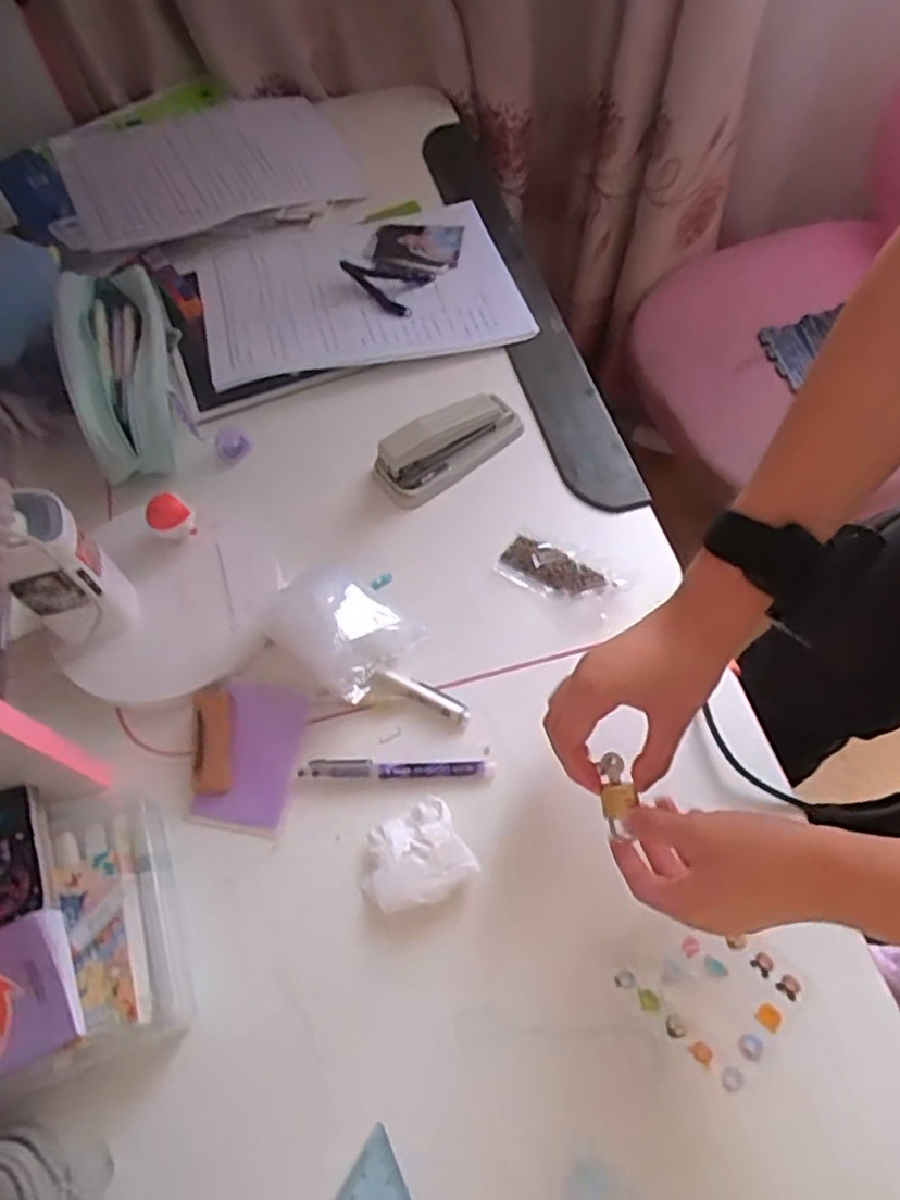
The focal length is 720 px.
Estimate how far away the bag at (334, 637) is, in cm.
51.2
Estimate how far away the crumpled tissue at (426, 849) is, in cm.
45.2
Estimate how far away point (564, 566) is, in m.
0.546
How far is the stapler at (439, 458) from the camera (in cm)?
59.5
